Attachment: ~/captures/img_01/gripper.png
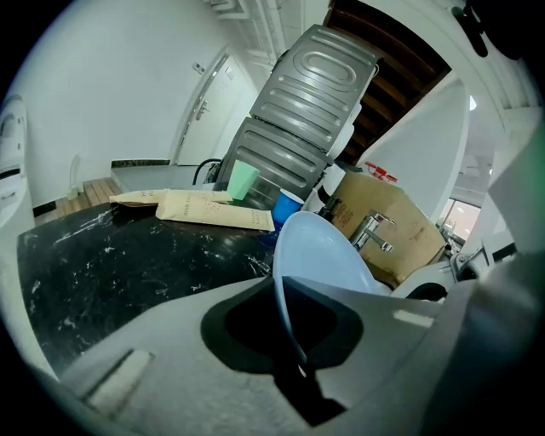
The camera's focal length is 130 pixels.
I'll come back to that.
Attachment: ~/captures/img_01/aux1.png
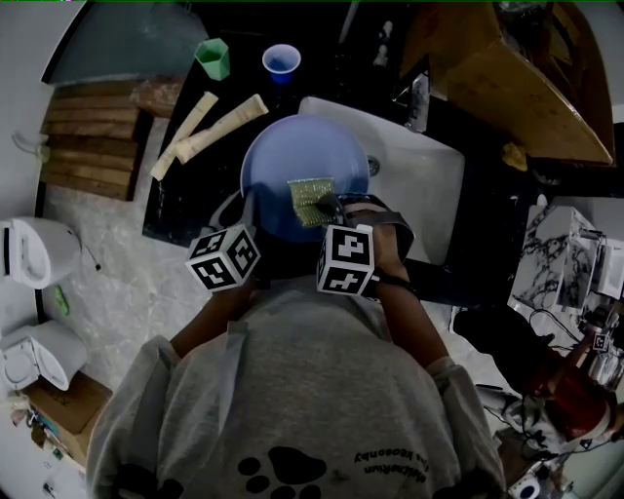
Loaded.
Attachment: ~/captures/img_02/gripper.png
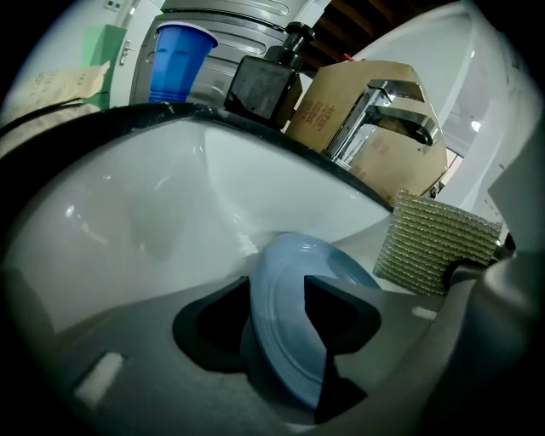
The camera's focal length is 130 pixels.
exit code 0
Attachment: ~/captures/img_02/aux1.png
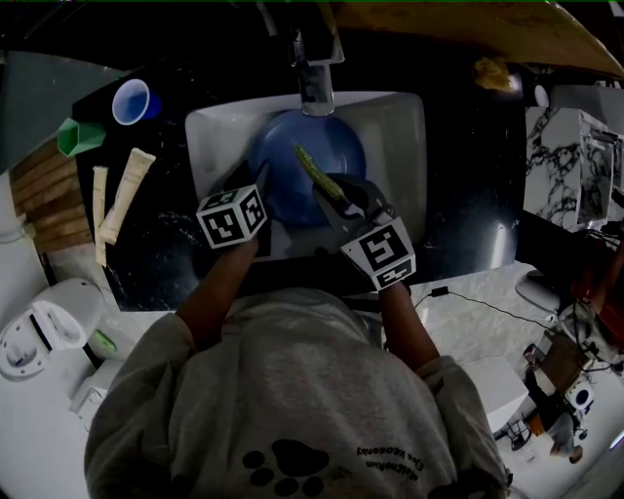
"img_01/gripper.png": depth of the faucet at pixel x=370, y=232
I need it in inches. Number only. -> 13.2
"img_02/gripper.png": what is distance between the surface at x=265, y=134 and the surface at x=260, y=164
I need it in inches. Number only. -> 1.4
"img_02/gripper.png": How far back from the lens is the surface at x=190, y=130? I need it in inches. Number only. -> 3.9
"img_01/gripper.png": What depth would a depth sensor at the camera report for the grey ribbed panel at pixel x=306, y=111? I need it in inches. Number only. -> 20.7
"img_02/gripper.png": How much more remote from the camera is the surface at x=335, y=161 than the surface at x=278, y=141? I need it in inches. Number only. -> 2.6
